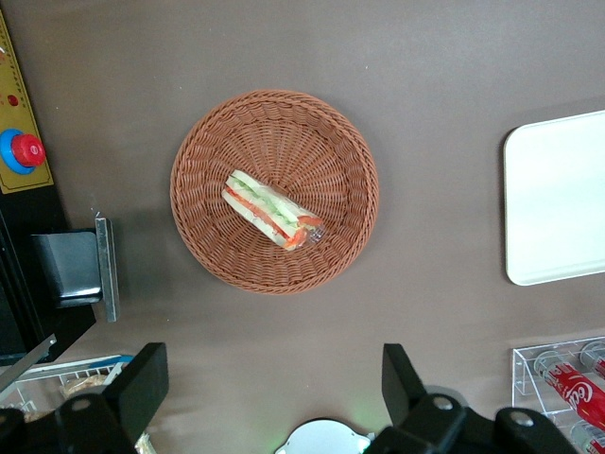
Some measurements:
How far ahead of your fingertips is the sandwich seen at x=271, y=211, counting only the way the gripper faces, in centimeters? No need to be exact.
Roughly 32 cm.
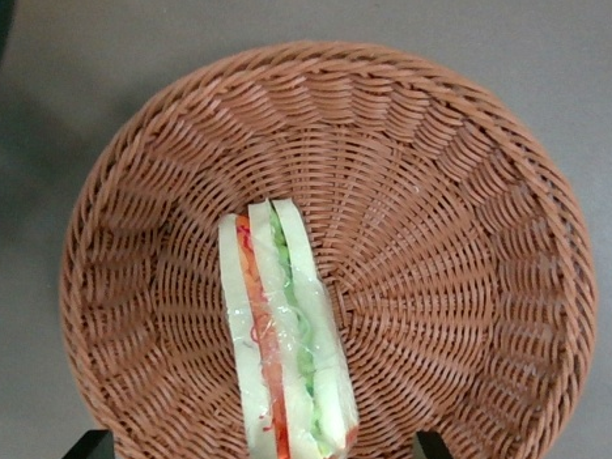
How far ahead of your fingertips is the sandwich seen at x=283, y=347, counting only the way the gripper faces, in centimeters? No need to be exact.
Roughly 8 cm.
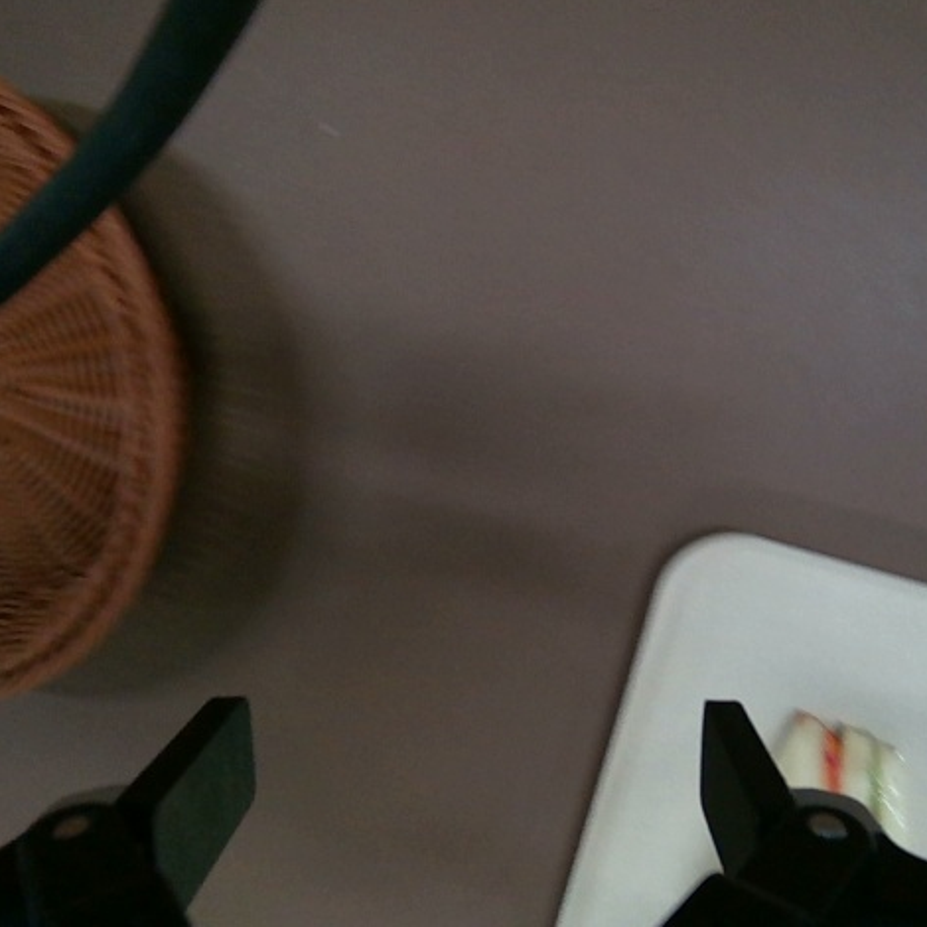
How far ahead of your fingertips is the basket seen at x=12, y=432, counting only the way the gripper faces, in centimeters? No need to be exact.
Roughly 21 cm.
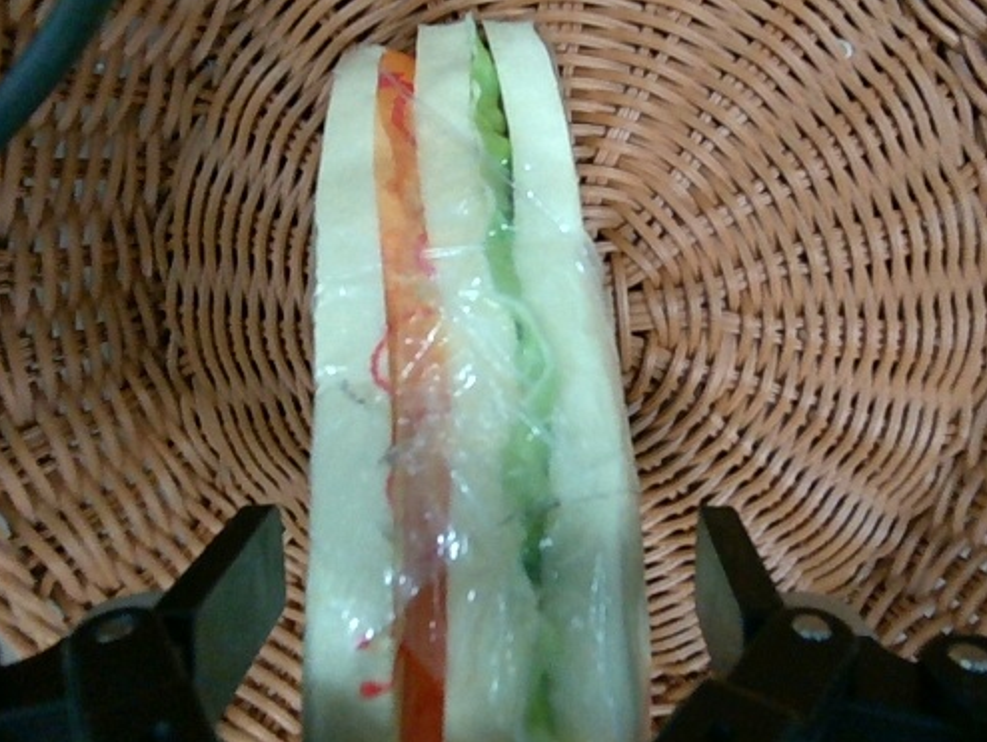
How far ahead of your fingertips is the basket weave seen at x=828, y=187, counting only the way the gripper faces, in centimeters? No need to be exact.
Roughly 3 cm.
